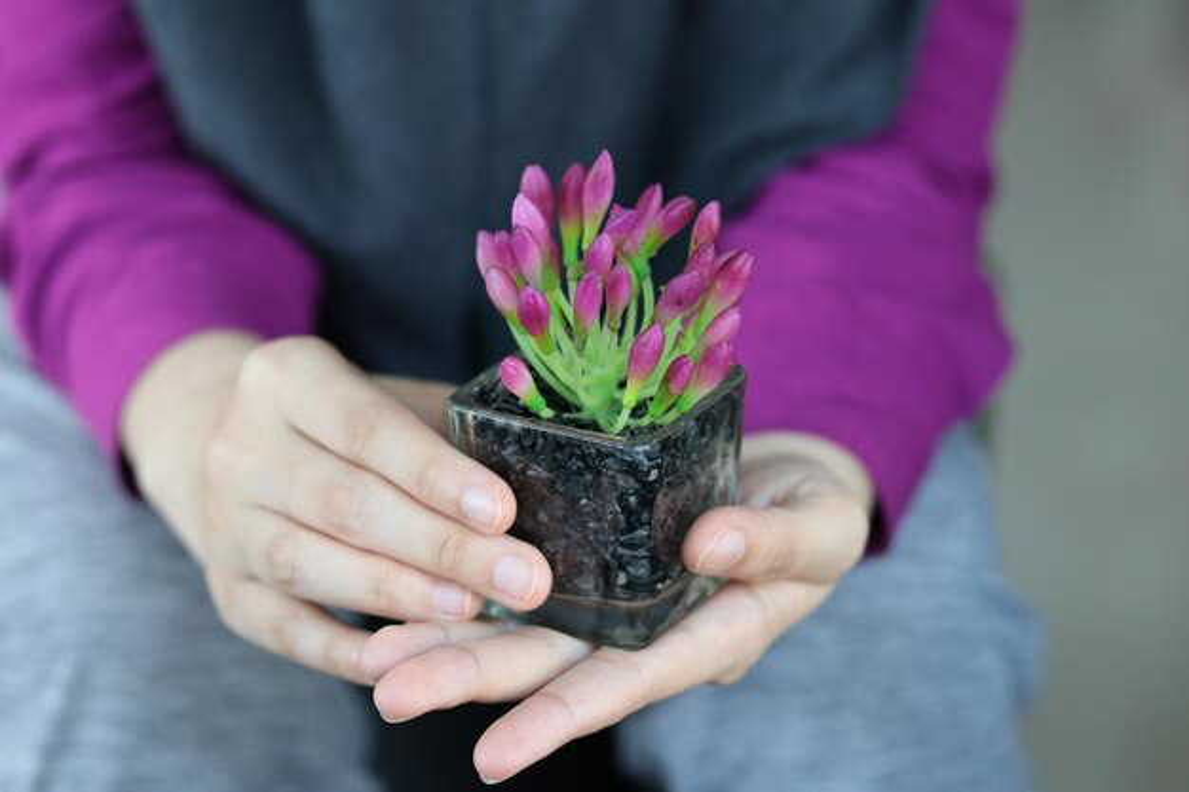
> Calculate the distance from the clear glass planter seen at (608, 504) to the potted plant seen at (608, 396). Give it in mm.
27
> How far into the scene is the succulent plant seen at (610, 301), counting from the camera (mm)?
536
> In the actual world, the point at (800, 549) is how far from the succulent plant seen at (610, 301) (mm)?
87
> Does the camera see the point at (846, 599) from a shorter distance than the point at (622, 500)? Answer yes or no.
no
